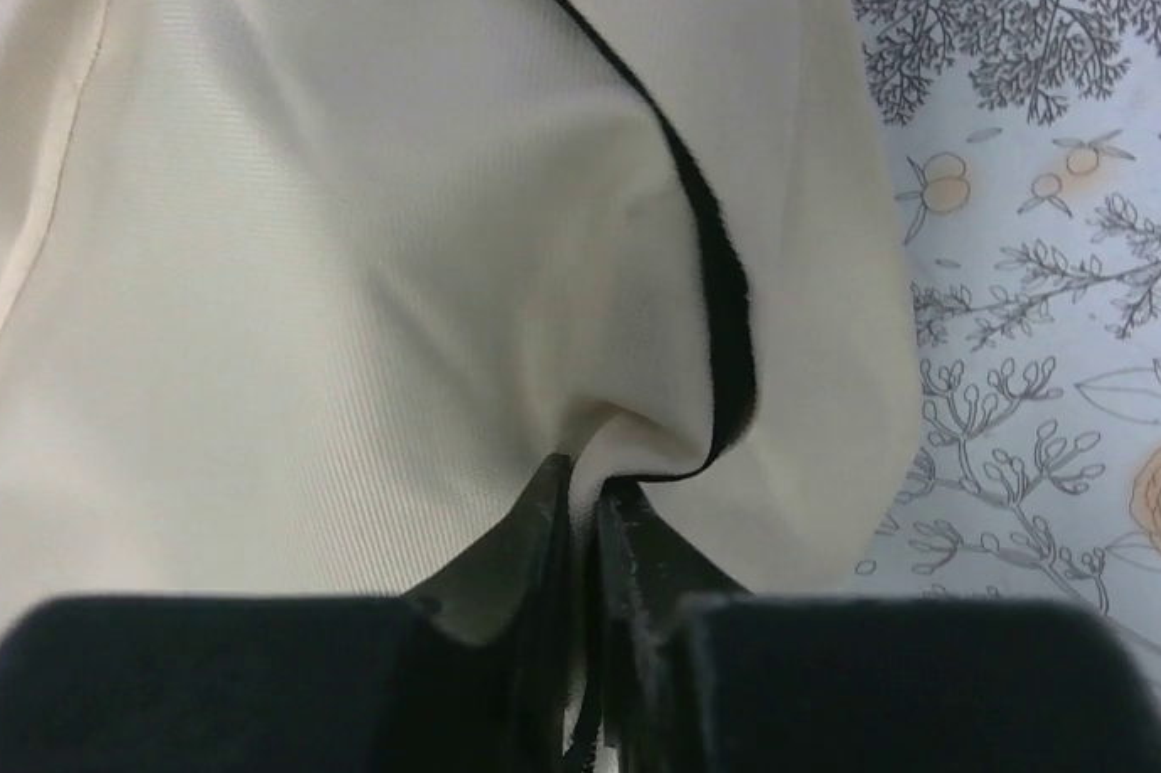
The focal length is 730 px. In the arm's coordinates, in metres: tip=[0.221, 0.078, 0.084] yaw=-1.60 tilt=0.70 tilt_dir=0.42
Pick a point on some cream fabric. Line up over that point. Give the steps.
Cream fabric: at (280, 229)
Going straight down, the gripper lands at: (678, 376)
Gap right in the picture: about -0.053 m
Gap up in the picture: about 0.049 m
Picture right, in the arm's axes = (cos(yaw), sin(yaw)) = (cos(-1.60), sin(-1.60)) = (-0.029, -1.000)
Picture up, in the arm's axes = (-sin(yaw), cos(yaw)) = (1.000, -0.029)
Move = gap right * picture right + gap up * picture up = -0.053 * (-0.029, -1.000) + 0.049 * (1.000, -0.029) = (0.051, 0.052) m
Goal = tip + move = (0.221, 0.078) + (0.051, 0.052) = (0.272, 0.130) m
Length of the move = sqrt(0.051^2 + 0.052^2) = 0.073 m
Lined up before the move (within 0.02 m)? 0.073 >= 0.02, so no
